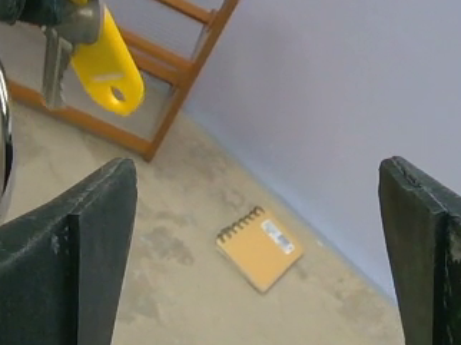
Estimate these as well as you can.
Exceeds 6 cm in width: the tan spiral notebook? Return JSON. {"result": true}
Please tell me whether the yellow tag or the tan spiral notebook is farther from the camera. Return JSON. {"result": "tan spiral notebook"}
